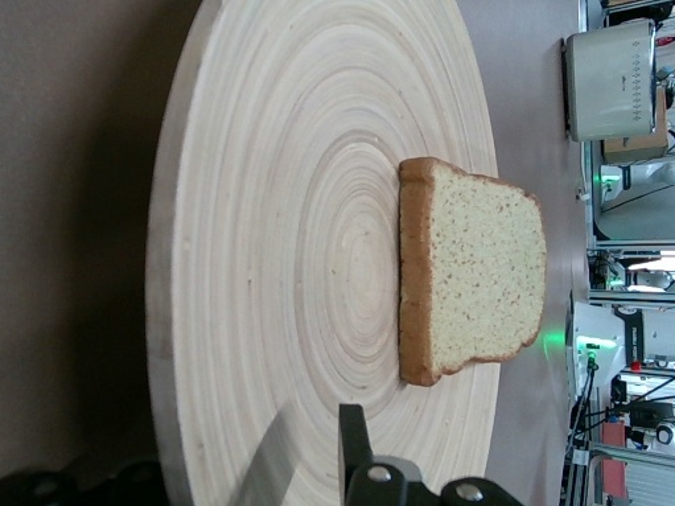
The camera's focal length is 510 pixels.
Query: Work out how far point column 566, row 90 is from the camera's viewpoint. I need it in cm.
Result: around 119.8 cm
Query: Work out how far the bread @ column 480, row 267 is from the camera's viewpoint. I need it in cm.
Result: around 29.2 cm
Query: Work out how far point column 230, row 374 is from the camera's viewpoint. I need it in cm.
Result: around 13.2 cm
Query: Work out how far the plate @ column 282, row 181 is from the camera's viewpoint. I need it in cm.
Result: around 17.0 cm
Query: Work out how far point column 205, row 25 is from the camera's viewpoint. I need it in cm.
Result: around 10.7 cm
